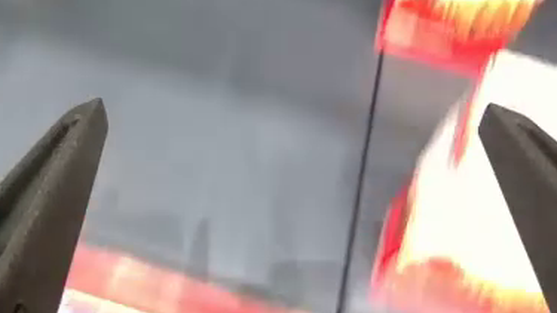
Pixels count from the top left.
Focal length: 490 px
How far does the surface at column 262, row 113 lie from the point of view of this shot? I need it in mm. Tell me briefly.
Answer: Approximately 362 millimetres.
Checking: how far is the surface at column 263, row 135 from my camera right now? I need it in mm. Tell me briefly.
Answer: 351 millimetres, roughly.
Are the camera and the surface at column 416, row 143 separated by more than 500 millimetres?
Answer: no
